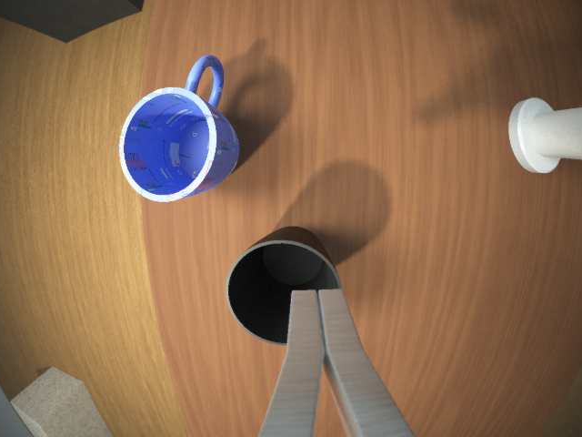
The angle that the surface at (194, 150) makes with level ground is 0 degrees.
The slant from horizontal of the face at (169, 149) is 80 degrees.
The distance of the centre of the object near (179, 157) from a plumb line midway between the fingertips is 0.132 m.
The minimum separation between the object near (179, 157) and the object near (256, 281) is 0.056 m.
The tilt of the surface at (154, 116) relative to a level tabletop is 89 degrees.
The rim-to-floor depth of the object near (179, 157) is 0.084 m.
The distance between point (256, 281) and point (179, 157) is 0.151 m.
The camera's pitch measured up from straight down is 11 degrees.
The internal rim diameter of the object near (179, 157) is 0.077 m.
